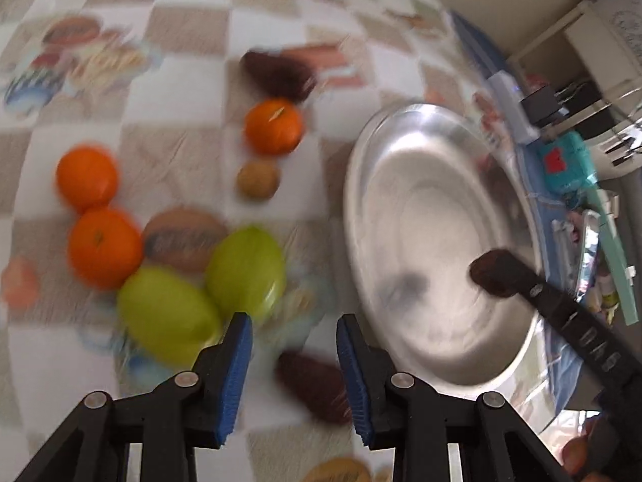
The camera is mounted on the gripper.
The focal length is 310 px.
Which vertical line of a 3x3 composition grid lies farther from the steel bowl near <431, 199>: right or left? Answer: left
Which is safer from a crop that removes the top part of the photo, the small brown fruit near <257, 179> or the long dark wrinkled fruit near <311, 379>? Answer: the long dark wrinkled fruit
